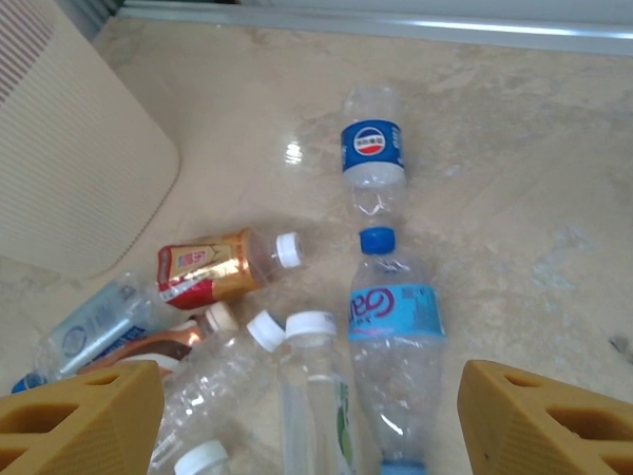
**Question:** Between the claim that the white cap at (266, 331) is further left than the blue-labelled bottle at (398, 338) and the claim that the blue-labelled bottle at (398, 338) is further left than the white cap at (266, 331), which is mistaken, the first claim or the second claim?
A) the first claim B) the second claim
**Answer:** B) the second claim

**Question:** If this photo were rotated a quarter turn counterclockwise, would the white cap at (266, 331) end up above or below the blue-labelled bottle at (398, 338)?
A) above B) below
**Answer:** B) below

